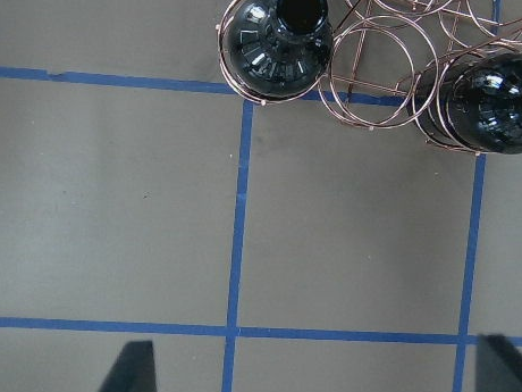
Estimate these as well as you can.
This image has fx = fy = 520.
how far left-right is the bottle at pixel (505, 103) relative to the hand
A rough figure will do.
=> To line the gripper up with the bottle at pixel (505, 103), it needs to move 14 cm to the right.
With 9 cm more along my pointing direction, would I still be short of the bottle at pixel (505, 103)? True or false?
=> true
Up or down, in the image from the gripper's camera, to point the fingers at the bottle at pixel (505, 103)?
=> To point right at the bottle at pixel (505, 103), the image-frame shift for the gripper is up.
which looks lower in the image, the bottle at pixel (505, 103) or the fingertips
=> In the image, the fingertips appear lower than the bottle at pixel (505, 103).
